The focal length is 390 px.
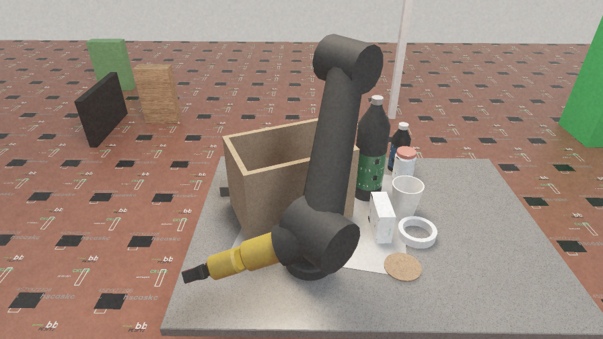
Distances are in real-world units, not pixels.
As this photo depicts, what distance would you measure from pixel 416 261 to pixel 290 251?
45.8 cm

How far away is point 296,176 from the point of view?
929 mm

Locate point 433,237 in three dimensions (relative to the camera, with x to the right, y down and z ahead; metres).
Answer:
(0.335, 0.172, 0.985)

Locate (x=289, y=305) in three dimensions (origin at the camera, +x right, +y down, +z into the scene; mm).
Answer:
(-27, 297, 843)

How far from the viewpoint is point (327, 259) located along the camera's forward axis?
58.4 cm

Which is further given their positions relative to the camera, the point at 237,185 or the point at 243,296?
the point at 237,185

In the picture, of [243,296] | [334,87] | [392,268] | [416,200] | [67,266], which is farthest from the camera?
[67,266]

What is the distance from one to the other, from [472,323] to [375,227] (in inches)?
12.00

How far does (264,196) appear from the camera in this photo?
921 millimetres

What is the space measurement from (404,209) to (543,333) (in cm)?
40.6

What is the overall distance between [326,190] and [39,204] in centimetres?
237.5

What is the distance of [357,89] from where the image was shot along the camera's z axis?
689 mm

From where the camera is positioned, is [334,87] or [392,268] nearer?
[334,87]

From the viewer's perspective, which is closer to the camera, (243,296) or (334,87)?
(334,87)

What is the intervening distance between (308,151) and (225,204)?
291 millimetres

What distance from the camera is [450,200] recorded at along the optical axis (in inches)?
45.41

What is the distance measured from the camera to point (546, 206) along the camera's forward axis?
233.6 centimetres

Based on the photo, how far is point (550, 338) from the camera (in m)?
0.798

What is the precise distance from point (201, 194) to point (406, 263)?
1736 millimetres

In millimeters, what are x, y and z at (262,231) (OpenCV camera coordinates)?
(-99, 156, 976)

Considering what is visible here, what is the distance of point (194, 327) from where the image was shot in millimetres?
799

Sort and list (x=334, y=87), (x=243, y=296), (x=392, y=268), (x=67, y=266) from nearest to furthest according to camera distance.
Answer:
(x=334, y=87)
(x=243, y=296)
(x=392, y=268)
(x=67, y=266)

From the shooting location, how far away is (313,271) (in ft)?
2.882
